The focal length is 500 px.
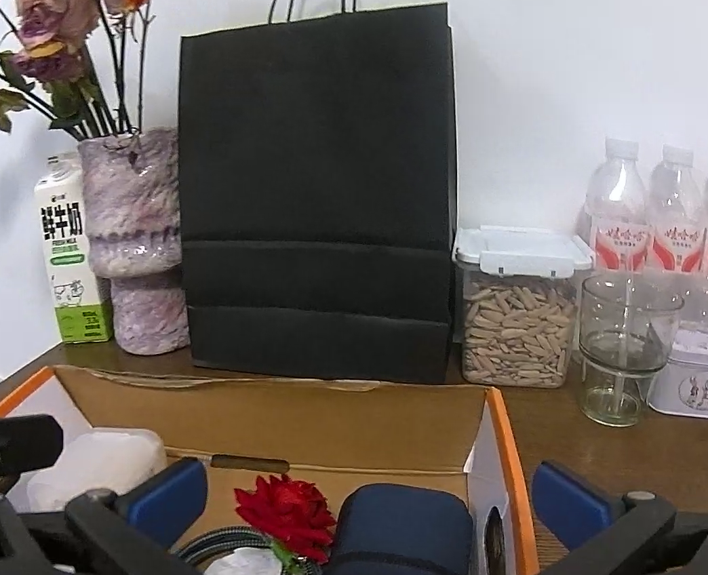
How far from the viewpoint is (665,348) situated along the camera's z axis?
1.205ft

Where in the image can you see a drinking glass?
(625, 350)

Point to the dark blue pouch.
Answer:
[405, 540]

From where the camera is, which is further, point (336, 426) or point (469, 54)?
point (469, 54)

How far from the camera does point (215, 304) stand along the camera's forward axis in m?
0.479

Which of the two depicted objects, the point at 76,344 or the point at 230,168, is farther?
the point at 76,344

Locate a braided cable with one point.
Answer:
(228, 546)

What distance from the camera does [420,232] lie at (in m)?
0.406

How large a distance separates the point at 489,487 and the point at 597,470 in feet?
0.410

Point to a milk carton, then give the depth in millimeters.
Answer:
(69, 262), 540 millimeters

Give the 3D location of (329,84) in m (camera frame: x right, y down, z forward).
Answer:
(-0.021, -0.170, 0.397)

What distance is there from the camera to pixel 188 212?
18.22 inches

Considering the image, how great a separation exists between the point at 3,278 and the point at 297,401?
0.707m

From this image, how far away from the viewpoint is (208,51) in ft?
1.369

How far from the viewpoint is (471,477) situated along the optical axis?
30.2 cm

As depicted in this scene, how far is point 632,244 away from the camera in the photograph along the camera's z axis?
41.3 cm

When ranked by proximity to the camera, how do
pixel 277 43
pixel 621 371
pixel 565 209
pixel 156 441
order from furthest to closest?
pixel 565 209 → pixel 277 43 → pixel 621 371 → pixel 156 441

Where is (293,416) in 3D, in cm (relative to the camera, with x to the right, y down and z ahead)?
(-4.0, 8.5, 32.4)

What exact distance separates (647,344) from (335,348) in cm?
28.0

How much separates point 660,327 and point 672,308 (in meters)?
0.028

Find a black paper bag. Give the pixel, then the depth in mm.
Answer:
[317, 194], 427 mm

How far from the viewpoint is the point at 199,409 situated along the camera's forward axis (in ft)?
1.093
